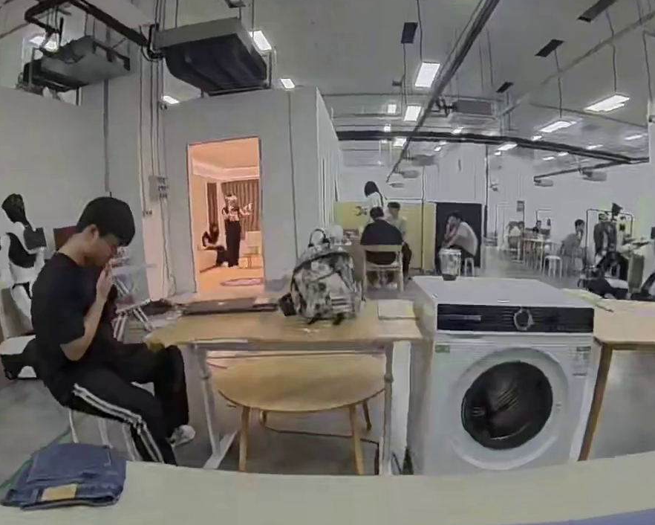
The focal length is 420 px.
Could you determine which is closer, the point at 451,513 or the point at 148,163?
the point at 451,513

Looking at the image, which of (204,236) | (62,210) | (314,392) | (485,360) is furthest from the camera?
(204,236)

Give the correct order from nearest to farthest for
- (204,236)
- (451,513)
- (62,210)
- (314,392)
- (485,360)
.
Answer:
1. (451,513)
2. (485,360)
3. (314,392)
4. (62,210)
5. (204,236)

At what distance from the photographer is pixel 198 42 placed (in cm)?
459.1

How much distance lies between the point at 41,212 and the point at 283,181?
11.023 ft

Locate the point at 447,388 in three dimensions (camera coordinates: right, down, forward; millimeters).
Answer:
(406, 412, 1337)

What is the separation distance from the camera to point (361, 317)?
158.6cm

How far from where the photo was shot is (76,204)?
520.4cm

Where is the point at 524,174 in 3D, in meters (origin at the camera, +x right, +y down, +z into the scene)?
(3.678, -1.819, 7.498)

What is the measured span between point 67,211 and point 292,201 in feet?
10.395

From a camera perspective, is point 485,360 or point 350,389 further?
point 350,389

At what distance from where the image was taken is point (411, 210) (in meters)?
7.708

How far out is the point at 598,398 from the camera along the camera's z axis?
136.2 centimetres

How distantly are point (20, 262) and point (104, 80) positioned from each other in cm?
366.3

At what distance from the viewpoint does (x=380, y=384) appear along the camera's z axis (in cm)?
166.5

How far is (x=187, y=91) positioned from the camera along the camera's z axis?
6.370 metres

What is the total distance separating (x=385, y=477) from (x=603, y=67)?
27.650 feet

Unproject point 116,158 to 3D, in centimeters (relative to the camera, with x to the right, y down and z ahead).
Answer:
(-295.8, -161.9, 557.1)

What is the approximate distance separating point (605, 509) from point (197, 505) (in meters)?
0.848

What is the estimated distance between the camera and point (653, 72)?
5.107 meters

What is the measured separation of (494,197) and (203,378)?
23.514ft

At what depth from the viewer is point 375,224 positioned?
592.6 centimetres

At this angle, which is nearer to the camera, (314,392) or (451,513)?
(451,513)
